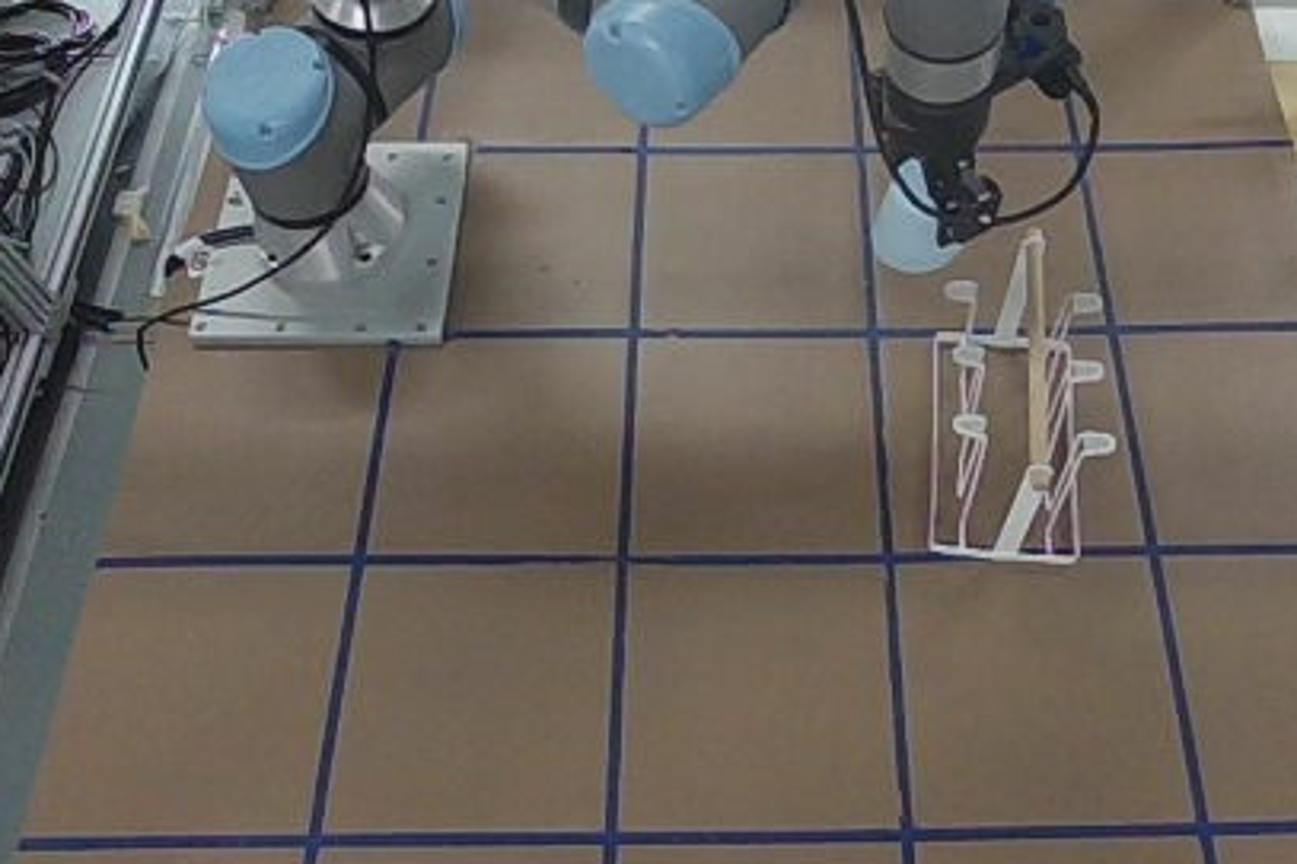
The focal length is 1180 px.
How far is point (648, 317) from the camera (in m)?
1.190
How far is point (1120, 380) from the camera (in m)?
1.149
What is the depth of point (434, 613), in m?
1.039
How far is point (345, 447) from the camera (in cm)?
112.1
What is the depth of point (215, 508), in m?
1.088
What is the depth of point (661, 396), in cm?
114.8
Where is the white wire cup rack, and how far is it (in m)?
(1005, 444), 1.116 m
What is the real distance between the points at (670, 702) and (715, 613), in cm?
8.7
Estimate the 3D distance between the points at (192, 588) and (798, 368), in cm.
59.1
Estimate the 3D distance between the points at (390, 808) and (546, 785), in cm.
12.7
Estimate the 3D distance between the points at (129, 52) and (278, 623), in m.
1.704
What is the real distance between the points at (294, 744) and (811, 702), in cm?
43.3
